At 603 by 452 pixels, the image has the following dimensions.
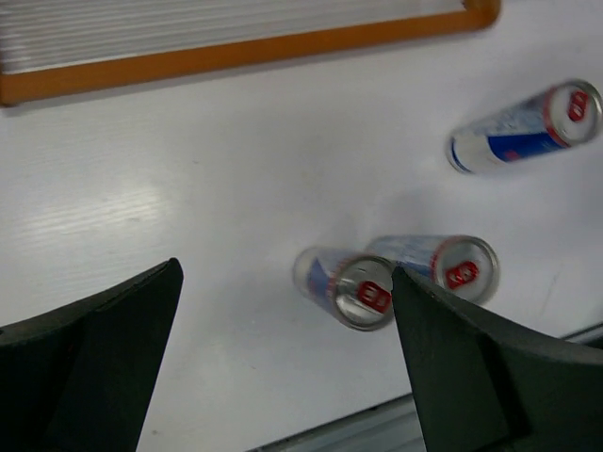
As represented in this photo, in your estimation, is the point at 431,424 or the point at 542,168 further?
the point at 542,168

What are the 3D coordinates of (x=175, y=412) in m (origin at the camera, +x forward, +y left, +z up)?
(0.339, 0.115, -0.171)

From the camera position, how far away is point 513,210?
42.2 centimetres

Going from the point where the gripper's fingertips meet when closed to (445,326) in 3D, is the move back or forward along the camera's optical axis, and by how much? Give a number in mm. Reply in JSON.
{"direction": "back", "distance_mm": 55}

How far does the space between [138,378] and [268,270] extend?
24.7 centimetres

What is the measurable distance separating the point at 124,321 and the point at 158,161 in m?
0.27

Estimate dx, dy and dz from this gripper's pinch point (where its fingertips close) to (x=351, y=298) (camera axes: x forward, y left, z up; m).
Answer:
(0.090, -0.039, -0.028)

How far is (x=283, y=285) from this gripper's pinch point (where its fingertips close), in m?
0.22

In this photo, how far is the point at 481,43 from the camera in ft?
1.37

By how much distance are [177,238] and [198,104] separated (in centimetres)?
12.8

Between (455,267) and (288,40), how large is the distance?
255mm

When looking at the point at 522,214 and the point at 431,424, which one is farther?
the point at 522,214

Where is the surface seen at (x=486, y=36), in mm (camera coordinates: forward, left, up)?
(419, -214, 221)

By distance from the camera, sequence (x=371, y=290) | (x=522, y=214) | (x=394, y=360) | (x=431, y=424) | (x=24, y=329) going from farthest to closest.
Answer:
(x=522, y=214) → (x=394, y=360) → (x=371, y=290) → (x=431, y=424) → (x=24, y=329)

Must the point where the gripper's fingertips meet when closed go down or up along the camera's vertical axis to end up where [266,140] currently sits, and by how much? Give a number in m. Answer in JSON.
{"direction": "up", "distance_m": 0.103}

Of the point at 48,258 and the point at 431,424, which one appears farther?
the point at 48,258

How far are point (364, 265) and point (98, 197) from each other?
24.5cm

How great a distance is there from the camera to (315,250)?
36.2cm

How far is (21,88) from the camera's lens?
0.30 meters

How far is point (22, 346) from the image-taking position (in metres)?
0.07

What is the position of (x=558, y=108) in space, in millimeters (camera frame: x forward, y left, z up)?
(278, -197, 91)

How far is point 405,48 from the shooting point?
0.40 m

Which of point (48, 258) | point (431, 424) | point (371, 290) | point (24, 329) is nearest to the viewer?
point (24, 329)

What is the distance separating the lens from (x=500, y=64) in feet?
1.39

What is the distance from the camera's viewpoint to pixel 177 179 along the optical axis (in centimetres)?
34.3

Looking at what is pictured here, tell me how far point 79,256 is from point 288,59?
0.890ft

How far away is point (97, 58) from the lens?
0.33 m
